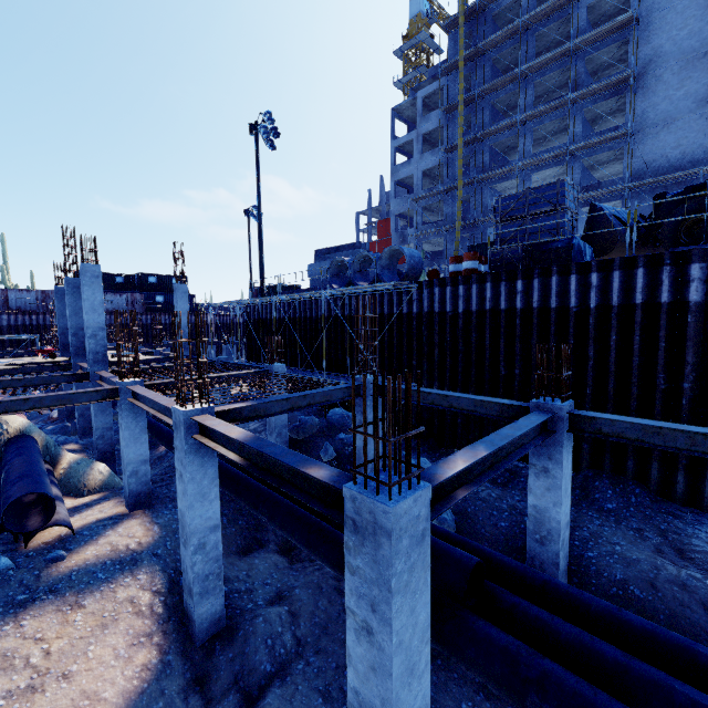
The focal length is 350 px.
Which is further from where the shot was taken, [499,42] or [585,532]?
[499,42]

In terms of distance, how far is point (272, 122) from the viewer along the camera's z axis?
2264 centimetres

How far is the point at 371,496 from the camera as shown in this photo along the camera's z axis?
3234 millimetres

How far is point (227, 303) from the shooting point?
24.0m

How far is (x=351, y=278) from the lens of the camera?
56.6 ft

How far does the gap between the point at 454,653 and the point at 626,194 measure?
3279cm

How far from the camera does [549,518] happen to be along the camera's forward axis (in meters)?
6.86

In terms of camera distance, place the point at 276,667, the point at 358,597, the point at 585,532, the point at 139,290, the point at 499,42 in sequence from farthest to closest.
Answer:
the point at 139,290 > the point at 499,42 > the point at 585,532 > the point at 276,667 > the point at 358,597

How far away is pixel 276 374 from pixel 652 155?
32.6m

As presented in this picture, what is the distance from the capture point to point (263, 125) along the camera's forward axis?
2162 cm

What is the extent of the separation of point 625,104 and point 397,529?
4131 centimetres

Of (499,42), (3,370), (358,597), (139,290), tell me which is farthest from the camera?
(139,290)

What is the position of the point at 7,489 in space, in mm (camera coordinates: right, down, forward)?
(-8802, 3439, 8984)

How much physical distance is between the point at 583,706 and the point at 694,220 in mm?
13136

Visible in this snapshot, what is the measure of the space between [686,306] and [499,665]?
8907mm

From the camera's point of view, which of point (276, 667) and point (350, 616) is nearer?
point (350, 616)

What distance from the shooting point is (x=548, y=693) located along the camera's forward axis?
4.28 metres

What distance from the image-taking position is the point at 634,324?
923 cm

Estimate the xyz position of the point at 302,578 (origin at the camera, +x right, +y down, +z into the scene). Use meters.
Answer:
(-1.30, 5.66, 8.95)

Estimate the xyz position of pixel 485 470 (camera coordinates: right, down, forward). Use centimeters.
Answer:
(183, 163, 493)

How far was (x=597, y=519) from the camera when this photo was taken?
8.80 m

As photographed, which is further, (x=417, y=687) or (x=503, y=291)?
(x=503, y=291)

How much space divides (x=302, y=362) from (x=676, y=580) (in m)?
16.5
